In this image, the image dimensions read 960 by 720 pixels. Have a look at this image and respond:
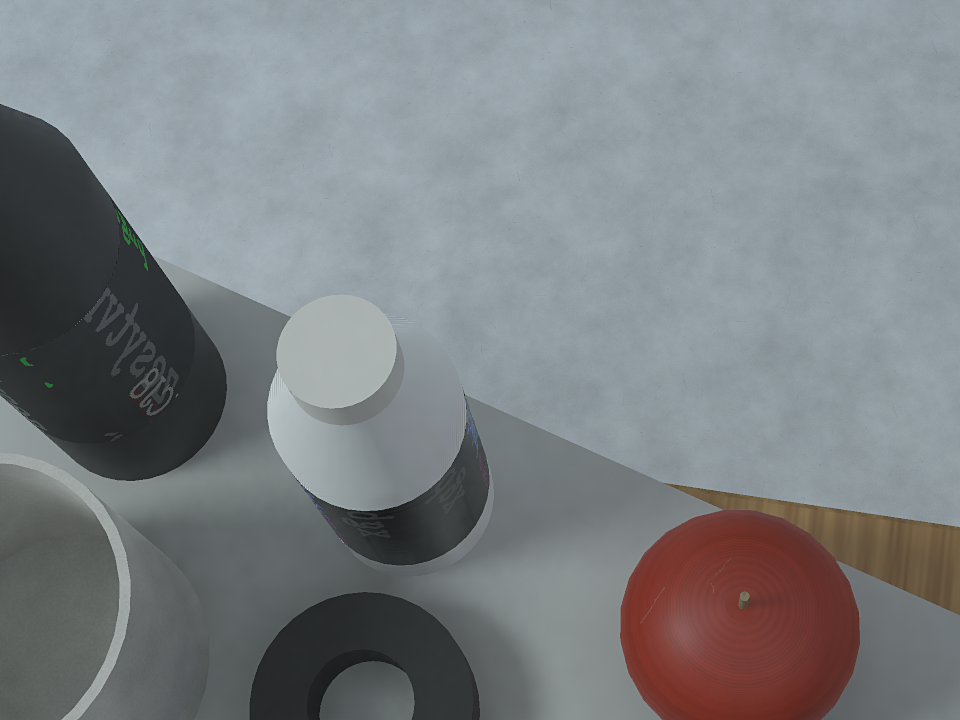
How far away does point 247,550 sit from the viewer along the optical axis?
1.720 feet

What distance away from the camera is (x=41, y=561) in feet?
1.726

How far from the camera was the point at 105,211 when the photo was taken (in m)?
0.429

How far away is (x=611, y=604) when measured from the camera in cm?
50.6

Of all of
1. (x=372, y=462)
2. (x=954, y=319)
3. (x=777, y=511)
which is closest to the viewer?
(x=372, y=462)

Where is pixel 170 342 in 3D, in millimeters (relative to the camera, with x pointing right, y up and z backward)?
(-91, 5, -484)

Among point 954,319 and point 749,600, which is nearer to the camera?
point 749,600

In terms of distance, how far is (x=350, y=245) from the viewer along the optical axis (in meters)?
1.512

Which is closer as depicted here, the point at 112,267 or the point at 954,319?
the point at 112,267

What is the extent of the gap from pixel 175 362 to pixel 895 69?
1.160 metres

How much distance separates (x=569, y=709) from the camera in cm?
49.6

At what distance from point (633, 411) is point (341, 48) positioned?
46.4cm

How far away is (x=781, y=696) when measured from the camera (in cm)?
43.9

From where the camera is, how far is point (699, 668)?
1.443ft

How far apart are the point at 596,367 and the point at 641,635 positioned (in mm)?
996

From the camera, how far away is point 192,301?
0.558 metres

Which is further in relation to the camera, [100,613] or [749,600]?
[100,613]

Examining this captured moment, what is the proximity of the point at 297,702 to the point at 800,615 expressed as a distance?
0.151 metres

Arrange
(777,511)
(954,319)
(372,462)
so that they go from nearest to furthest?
(372,462) < (777,511) < (954,319)

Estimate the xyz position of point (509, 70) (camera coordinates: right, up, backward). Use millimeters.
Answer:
(28, 274, -1559)

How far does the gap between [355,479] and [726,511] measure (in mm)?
110

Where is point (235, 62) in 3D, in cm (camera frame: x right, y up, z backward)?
(-23.7, 28.8, -159.5)

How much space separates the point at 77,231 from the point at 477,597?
0.578ft
